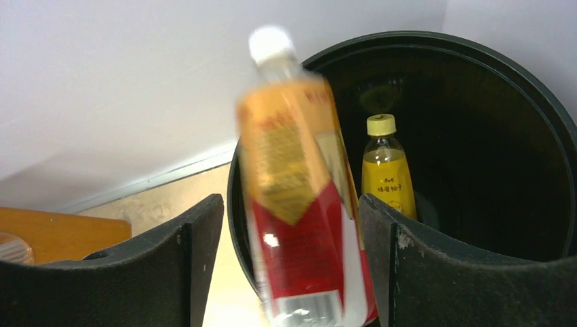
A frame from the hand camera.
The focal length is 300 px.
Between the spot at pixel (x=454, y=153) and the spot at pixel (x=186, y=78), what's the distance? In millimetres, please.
329 mm
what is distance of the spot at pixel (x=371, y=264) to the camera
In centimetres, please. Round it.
13 cm
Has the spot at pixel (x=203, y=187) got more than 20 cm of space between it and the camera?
yep
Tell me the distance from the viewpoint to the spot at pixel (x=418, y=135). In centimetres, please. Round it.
34 cm
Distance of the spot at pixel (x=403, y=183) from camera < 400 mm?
yep
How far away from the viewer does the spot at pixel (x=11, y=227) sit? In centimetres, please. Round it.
42 cm
